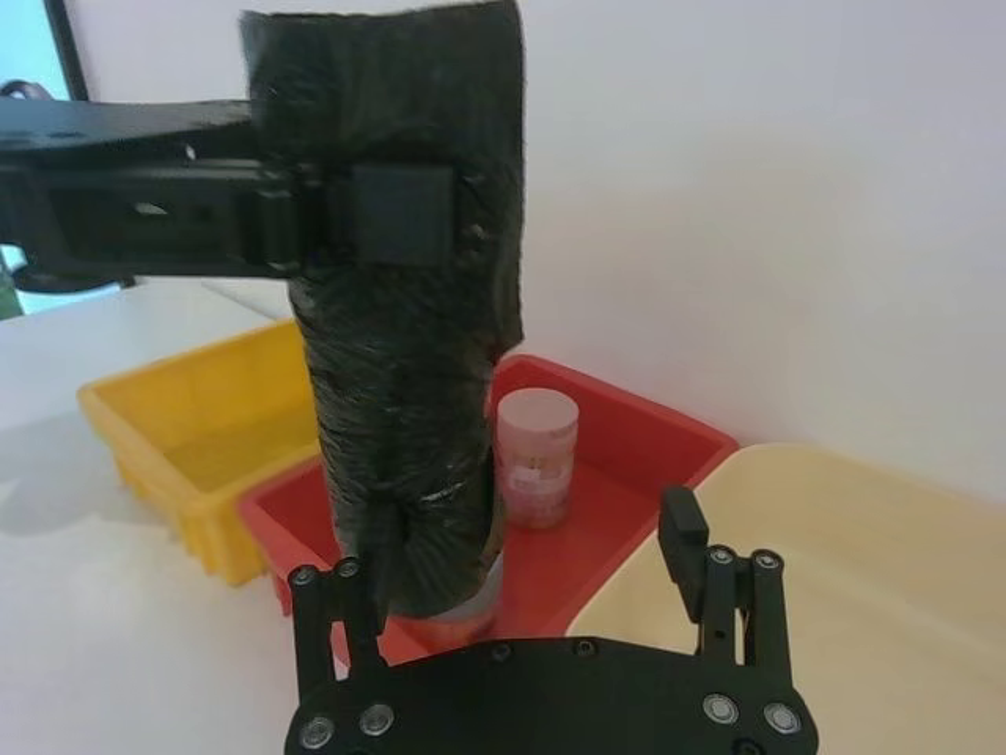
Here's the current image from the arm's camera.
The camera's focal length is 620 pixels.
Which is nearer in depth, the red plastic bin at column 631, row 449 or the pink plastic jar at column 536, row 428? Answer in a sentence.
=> The pink plastic jar is closest.
